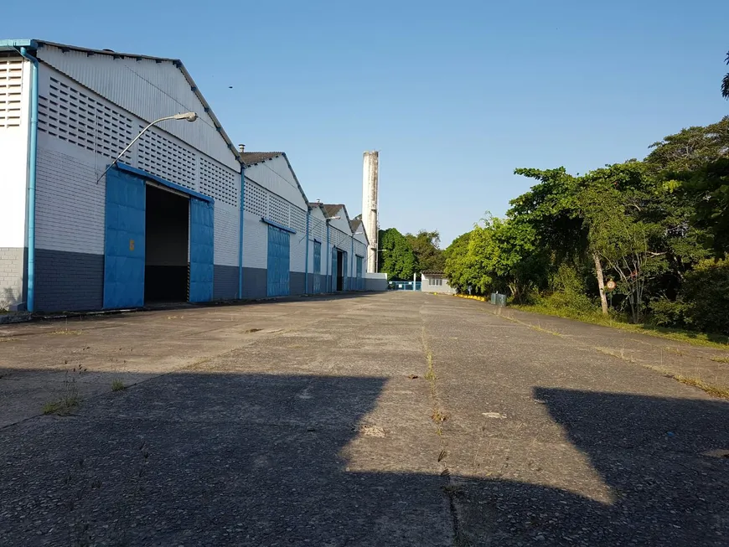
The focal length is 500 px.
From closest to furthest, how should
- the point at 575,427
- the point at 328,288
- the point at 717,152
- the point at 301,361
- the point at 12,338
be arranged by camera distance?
the point at 575,427
the point at 301,361
the point at 12,338
the point at 717,152
the point at 328,288

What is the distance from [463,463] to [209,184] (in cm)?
2170

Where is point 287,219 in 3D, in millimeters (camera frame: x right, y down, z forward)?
(-5227, -3713, 33750)

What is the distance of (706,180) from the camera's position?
7488mm

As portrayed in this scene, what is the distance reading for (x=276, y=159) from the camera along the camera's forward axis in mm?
31453

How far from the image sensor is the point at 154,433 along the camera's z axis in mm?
3381

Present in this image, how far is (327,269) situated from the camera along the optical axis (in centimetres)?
4622

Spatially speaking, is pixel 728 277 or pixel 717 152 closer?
pixel 728 277

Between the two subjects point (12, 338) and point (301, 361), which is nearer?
point (301, 361)

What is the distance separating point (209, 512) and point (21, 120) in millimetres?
13529

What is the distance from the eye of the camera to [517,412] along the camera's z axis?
4285 millimetres

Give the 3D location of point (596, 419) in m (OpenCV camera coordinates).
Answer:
(1.95, 1.23, 4.16)

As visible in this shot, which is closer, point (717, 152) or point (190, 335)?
point (190, 335)

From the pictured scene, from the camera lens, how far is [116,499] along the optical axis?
2354 mm

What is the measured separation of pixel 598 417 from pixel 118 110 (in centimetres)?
1650

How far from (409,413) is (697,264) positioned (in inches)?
684

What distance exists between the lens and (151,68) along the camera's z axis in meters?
17.8

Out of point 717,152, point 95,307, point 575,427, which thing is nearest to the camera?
point 575,427

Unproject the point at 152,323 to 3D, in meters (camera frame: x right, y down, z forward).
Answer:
(-5.07, 1.21, 11.87)

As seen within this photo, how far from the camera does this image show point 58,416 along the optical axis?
371 cm

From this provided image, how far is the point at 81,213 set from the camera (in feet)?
46.1

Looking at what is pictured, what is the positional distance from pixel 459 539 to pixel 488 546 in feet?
0.38

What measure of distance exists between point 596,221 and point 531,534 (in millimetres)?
19410
